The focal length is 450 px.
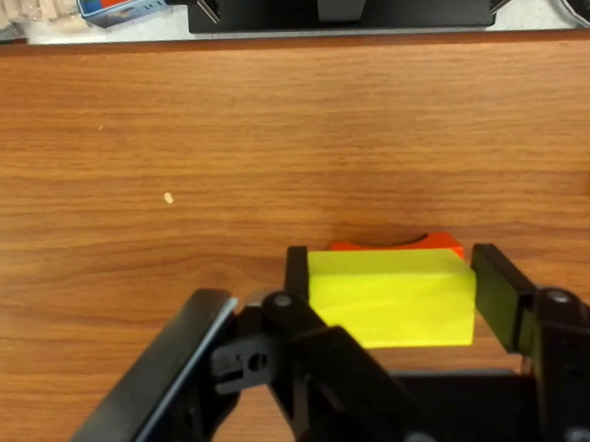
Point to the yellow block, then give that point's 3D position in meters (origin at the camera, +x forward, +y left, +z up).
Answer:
[393, 301], at (0.158, -0.035, -0.028)

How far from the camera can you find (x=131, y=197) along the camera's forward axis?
0.243 m

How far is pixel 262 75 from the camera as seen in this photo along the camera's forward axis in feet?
0.739

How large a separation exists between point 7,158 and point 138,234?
79 mm

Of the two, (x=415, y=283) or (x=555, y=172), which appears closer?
(x=415, y=283)

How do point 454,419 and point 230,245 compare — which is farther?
point 230,245

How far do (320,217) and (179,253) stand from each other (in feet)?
0.257

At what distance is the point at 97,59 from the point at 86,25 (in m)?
0.934

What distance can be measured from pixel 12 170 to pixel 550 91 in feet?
0.910

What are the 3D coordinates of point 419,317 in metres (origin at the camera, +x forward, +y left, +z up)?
(0.159, -0.045, -0.034)

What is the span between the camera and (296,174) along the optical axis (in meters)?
0.233

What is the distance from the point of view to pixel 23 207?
0.820 feet

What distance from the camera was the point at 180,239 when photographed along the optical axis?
0.802 ft

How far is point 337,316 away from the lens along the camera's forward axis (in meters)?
0.161

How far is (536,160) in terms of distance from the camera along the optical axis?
0.720ft

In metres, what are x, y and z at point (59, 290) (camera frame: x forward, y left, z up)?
(0.256, 0.129, -0.038)

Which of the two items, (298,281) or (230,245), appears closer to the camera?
(298,281)

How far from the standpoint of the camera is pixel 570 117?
0.214m
